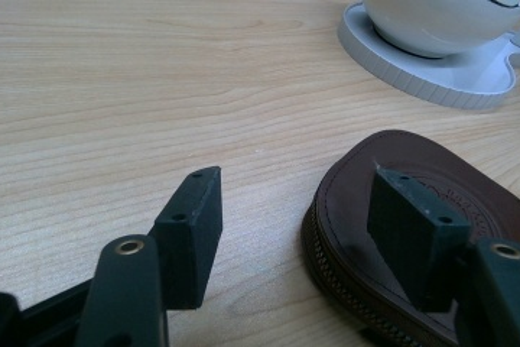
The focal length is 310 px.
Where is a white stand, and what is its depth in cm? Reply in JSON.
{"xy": [467, 80], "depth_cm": 26.4}
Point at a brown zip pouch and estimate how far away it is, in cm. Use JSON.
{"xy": [350, 271], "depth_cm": 11.0}
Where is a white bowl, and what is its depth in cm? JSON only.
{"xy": [435, 28], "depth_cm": 23.7}
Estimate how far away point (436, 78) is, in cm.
25.2
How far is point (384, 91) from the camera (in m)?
0.247
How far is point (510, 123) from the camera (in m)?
0.258
